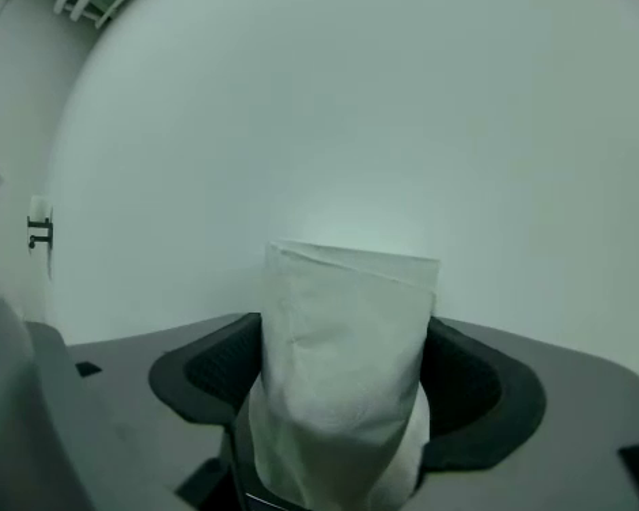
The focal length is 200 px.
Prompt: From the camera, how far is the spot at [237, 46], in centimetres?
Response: About 15.9 cm

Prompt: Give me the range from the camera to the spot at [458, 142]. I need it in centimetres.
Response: About 11.1 cm

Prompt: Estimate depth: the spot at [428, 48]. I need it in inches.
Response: About 4.2 in

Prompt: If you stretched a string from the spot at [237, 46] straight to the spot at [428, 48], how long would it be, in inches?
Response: About 8.4 in

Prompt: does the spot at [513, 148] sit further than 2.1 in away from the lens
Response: Yes

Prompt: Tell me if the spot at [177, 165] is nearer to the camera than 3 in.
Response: No

